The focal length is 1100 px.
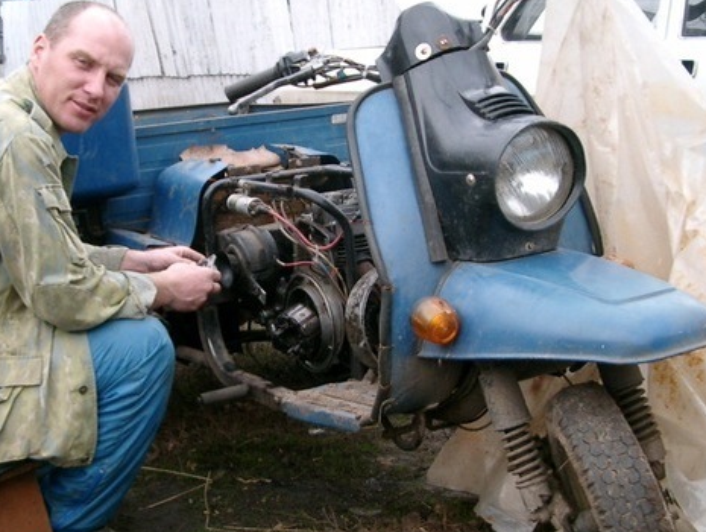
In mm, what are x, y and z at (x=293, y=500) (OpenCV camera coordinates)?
(-182, 720, 3355)

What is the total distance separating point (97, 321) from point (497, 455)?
1135 mm

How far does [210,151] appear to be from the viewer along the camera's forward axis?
12.5 feet

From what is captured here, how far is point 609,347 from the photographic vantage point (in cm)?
220

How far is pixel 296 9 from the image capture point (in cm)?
1329

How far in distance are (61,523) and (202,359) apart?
86 centimetres

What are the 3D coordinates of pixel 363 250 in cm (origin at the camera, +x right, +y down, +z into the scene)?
(3, -4, 309)

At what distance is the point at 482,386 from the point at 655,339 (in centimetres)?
49

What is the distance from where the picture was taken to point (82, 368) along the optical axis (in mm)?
2636

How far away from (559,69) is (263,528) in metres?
1.55

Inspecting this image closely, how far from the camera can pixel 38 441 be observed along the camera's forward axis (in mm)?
2588

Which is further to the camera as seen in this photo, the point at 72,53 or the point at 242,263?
the point at 242,263

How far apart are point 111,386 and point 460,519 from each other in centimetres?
108

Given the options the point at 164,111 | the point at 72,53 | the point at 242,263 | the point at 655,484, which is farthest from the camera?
the point at 164,111

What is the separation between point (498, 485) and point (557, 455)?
54 cm

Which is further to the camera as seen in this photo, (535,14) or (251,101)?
(535,14)

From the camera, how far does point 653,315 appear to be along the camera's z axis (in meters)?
2.24

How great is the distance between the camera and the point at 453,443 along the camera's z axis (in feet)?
10.4

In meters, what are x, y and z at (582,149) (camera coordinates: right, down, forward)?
(0.54, -0.27, 2.57)

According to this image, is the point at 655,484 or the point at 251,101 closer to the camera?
the point at 655,484

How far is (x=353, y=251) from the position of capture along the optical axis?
2.98 meters

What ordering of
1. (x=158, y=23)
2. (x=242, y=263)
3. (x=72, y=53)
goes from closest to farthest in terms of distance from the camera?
(x=72, y=53), (x=242, y=263), (x=158, y=23)

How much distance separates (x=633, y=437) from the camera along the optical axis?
2.31 meters
